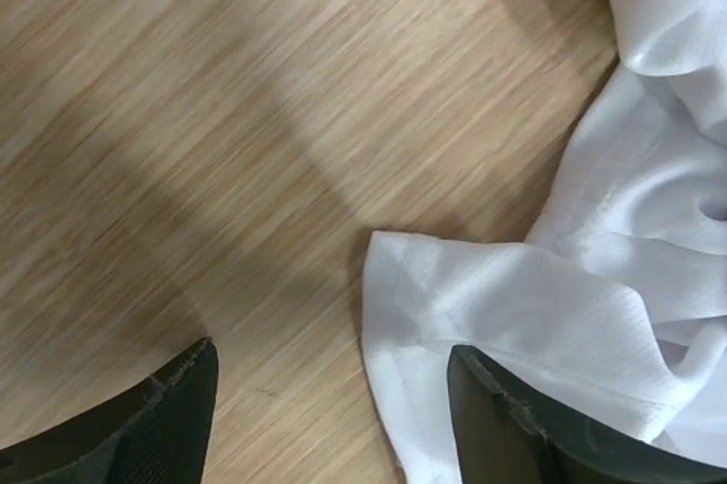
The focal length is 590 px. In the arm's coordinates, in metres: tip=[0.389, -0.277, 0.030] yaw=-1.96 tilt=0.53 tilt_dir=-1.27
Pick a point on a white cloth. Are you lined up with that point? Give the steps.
White cloth: pixel (661, 303)
Going straight down, the gripper lands at: (314, 319)
Gap right in the image ≈ 0.085 m
Gap up in the image ≈ 0.006 m
Image right, in the arm's axes = (cos(yaw), sin(yaw)) = (cos(-1.96), sin(-1.96)) = (-0.379, -0.925)
Image up, in the arm's axes = (-sin(yaw), cos(yaw)) = (0.925, -0.379)
Move = gap right × image right + gap up × image up = 0.085 × (-0.379, -0.925) + 0.006 × (0.925, -0.379) = (-0.027, -0.081) m
New position = tip + move = (0.389, -0.277) + (-0.027, -0.081) = (0.362, -0.358) m
Length of the move = √((-0.027)² + (-0.081)²) = 0.085 m
Lined up (within 0.02 m)? 0.085 ≥ 0.02, so no
